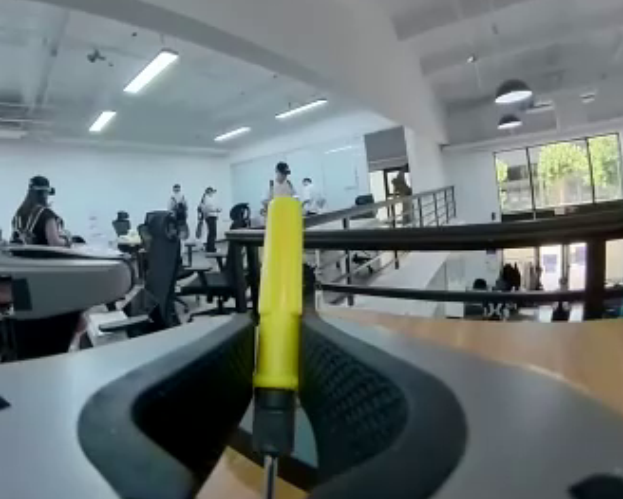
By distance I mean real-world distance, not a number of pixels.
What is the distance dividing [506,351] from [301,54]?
2205 mm

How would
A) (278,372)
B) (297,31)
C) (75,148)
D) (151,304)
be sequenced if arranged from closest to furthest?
(278,372) → (151,304) → (297,31) → (75,148)

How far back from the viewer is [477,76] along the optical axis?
488.9cm

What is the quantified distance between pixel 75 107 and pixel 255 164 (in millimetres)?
4107

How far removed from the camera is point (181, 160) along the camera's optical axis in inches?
226.58

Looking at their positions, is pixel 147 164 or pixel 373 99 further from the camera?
pixel 147 164

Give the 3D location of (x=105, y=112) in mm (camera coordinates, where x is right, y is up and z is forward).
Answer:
(-3524, 2181, 3730)

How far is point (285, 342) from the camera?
0.377 ft

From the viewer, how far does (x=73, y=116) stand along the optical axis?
4208 mm

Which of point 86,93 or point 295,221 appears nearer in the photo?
point 295,221

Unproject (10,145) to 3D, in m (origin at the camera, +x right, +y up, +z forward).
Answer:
(-5.773, 1.635, 3.497)

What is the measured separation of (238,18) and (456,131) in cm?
613.6

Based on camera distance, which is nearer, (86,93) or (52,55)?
(52,55)

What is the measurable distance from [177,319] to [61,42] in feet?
12.878

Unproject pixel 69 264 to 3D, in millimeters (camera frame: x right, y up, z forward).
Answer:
(-147, -17, 144)

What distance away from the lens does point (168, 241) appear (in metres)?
1.488

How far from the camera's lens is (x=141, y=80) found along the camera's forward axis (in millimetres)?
2769

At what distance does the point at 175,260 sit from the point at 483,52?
588.4 cm

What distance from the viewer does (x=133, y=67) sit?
334.2 centimetres

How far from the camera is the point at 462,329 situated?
31.51 inches

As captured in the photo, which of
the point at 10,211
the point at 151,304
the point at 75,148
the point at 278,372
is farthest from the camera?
the point at 75,148

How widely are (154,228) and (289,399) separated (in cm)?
177.3

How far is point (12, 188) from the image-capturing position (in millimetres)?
3669
